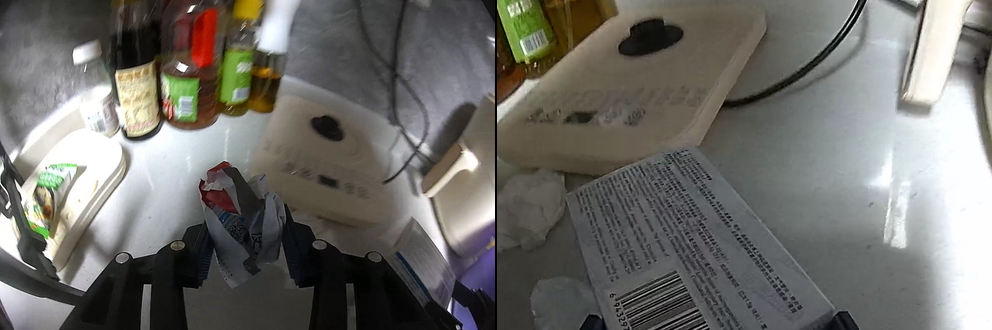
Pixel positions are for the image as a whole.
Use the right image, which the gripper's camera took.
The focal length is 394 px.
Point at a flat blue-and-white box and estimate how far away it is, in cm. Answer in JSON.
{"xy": [691, 251], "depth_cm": 12.9}
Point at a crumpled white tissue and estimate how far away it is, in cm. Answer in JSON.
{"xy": [519, 212], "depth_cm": 21.4}
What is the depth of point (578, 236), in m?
0.14
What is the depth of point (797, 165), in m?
0.22
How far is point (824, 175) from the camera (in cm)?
21.4
